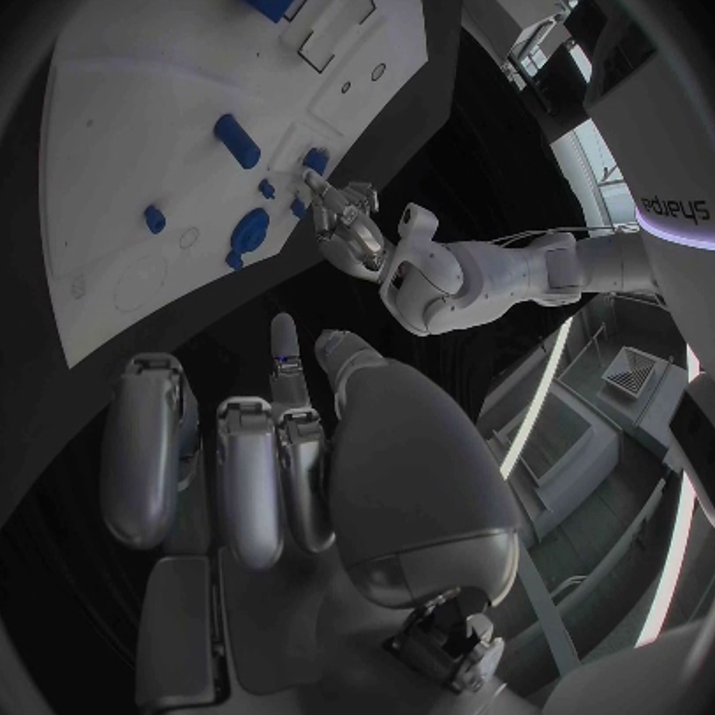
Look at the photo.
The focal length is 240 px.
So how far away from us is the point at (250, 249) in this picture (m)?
The point at (250, 249) sits about 0.296 metres away.

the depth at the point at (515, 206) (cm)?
114.3 centimetres or so.

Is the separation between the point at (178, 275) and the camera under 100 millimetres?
no

